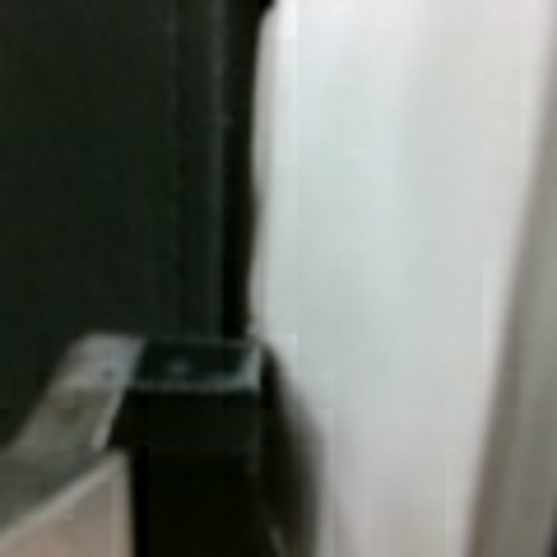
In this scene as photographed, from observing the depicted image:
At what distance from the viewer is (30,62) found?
0.082 meters

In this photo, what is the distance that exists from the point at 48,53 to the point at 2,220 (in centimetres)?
2.9

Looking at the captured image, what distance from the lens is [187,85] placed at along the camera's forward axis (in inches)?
2.42

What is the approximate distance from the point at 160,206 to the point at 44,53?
0.083ft

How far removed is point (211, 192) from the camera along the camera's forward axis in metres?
0.063

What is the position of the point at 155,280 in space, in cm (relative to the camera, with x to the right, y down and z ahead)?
(-1.5, -0.2, 7.2)

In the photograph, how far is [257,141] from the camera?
0.060 m

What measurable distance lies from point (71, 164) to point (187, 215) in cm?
2.2

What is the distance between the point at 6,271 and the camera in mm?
100

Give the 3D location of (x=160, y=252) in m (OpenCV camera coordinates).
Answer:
(-0.014, -0.005, 0.070)

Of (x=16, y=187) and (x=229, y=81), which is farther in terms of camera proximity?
(x=16, y=187)

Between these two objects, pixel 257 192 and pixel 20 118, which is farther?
pixel 20 118

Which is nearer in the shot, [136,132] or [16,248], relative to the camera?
[136,132]

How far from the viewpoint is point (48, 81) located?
0.079 meters

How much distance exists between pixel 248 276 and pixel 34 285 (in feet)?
0.140

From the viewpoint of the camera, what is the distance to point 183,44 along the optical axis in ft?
0.199

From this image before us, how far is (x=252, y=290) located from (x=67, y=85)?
0.110ft

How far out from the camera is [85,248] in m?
0.081

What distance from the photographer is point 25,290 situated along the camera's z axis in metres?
0.097

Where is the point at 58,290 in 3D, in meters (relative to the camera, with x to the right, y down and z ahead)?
(-0.031, -0.001, 0.089)
